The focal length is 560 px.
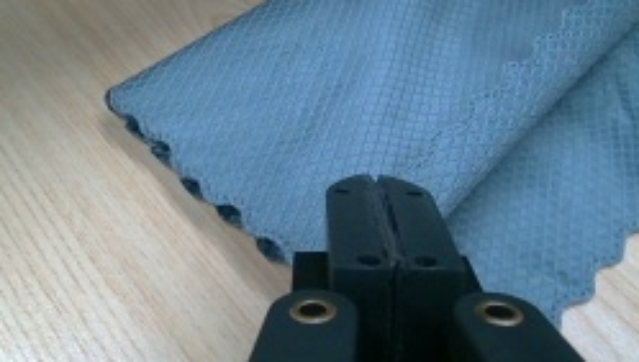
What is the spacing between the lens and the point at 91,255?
0.438ft

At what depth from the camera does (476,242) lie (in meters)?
0.123

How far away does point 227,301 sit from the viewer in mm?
125

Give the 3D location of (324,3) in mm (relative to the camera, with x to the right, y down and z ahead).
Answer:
(2, -57, 184)

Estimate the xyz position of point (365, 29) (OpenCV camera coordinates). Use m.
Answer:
(0.014, -0.047, 0.175)

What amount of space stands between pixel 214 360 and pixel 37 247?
0.177 ft

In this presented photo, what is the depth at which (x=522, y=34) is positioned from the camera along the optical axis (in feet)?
0.588

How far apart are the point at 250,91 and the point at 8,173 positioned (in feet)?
0.225

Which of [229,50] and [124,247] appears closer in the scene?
[124,247]

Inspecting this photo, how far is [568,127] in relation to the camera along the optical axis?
0.156 metres

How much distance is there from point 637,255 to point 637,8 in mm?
90

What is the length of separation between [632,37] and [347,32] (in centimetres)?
9.2

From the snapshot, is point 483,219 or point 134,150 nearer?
point 483,219

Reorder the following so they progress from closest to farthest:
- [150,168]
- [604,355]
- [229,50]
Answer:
[604,355] < [150,168] < [229,50]

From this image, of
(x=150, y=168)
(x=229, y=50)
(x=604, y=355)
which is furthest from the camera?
(x=229, y=50)

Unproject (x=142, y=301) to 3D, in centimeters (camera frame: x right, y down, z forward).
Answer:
(-4.0, 2.7, 12.6)

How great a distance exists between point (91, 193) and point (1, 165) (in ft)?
0.094

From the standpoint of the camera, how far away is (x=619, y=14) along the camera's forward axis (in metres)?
0.174

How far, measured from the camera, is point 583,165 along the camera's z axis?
0.147 meters

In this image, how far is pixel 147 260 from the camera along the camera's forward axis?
0.434 feet

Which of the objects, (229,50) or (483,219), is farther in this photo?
(229,50)

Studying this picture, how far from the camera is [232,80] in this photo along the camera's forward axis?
16.5cm

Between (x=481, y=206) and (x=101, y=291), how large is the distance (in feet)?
0.298
